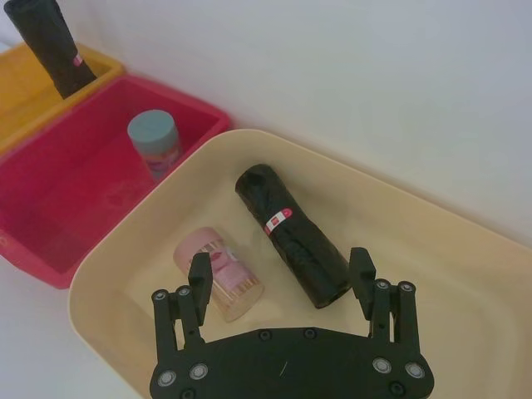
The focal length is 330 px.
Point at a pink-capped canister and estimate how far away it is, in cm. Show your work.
Pixel: (219, 274)
Opposite edges: (186, 236), (250, 308)
Apparent size = sqrt((250 - 186)**2 + (308 - 236)**2) = 96 px
True size ~ 9.3 cm
Distance = focal length * true size / apparent size = 330 * 9.3 / 96 = 32.0 cm
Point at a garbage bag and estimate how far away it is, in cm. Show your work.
Pixel: (293, 233)
Opposite edges: (250, 167), (340, 297)
Apparent size = sqrt((340 - 250)**2 + (297 - 167)**2) = 158 px
True size ~ 16.1 cm
Distance = focal length * true size / apparent size = 330 * 16.1 / 158 = 33.6 cm
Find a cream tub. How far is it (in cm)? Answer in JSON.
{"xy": [465, 274], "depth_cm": 30.2}
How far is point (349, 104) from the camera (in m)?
0.282
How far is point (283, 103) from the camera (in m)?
0.329
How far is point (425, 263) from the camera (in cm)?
31.4
